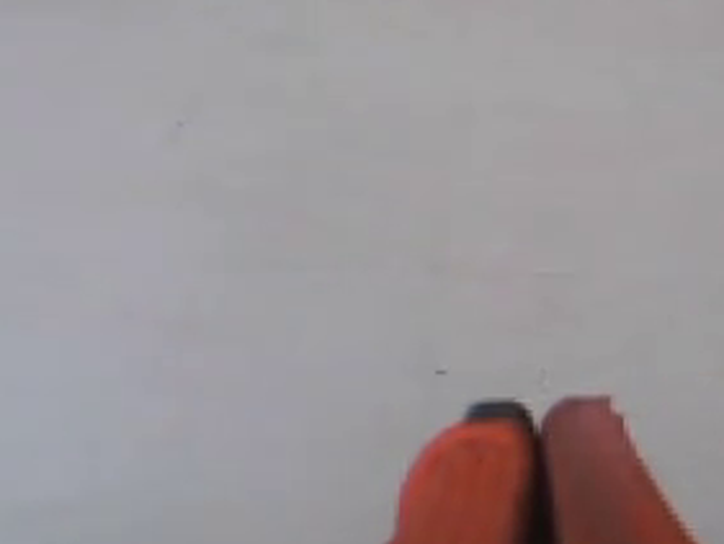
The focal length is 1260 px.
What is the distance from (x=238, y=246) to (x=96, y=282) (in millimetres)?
32

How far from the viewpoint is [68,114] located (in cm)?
30.3

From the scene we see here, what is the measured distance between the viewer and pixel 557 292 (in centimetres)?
28.6

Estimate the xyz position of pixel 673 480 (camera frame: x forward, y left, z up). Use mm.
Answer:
(277, -68, -46)

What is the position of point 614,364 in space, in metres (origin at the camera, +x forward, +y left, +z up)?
(0.282, -0.056, -0.021)

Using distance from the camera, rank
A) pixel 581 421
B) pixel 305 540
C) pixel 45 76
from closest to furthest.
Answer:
pixel 581 421 → pixel 305 540 → pixel 45 76

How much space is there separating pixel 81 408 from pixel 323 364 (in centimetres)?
5.2

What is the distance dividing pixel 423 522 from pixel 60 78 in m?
0.232

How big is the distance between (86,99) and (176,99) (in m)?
0.020

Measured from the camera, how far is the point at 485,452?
4.09 inches

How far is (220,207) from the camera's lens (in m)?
0.295

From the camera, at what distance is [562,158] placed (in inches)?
11.48

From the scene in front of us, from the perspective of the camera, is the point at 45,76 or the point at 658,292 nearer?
the point at 658,292

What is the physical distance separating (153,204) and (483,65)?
0.082 metres

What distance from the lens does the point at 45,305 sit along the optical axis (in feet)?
0.966

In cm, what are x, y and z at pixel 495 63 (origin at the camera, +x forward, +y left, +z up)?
(29.7, -3.1, 4.9)

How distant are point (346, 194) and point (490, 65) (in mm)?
46

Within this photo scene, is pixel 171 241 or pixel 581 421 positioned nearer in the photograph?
pixel 581 421

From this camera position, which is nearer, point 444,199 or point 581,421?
point 581,421

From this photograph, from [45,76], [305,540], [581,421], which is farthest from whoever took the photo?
[45,76]

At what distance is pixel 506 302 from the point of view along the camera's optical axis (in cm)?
28.7

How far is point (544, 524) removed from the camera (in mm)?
100

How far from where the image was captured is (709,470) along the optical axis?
277 mm
